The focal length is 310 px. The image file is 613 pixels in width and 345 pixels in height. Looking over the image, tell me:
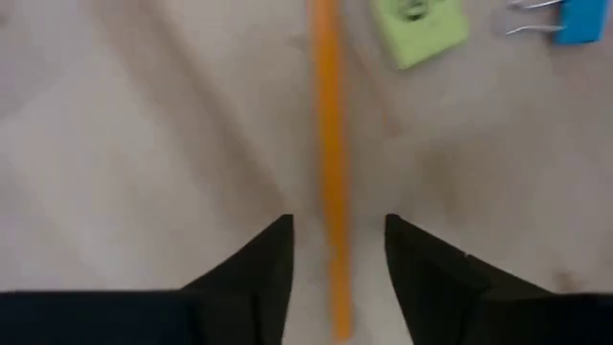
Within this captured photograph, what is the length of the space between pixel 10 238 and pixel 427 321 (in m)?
0.177

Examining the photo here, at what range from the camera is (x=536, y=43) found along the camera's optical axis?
0.093 m

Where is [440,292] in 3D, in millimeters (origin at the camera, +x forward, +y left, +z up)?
(69, -30, -26)

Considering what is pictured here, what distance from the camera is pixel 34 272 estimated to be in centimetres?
14.4

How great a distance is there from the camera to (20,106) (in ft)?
0.392

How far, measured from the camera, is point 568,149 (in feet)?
0.330

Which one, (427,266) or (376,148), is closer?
(427,266)

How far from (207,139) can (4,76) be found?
8.2 centimetres

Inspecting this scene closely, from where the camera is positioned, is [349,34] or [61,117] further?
[61,117]

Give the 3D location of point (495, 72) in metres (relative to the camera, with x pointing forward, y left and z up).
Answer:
(0.096, -0.059, 0.032)

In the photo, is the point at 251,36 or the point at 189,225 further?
the point at 189,225

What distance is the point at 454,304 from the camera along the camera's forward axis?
0.063 meters

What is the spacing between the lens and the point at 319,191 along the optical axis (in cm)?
11.5

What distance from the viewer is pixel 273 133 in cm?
11.1

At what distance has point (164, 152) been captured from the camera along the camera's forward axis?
0.118 metres

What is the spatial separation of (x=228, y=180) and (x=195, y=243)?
33mm

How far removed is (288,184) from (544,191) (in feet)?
0.292

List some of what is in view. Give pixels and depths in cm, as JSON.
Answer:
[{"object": "orange pencil", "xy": [329, 172], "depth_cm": 11.3}]
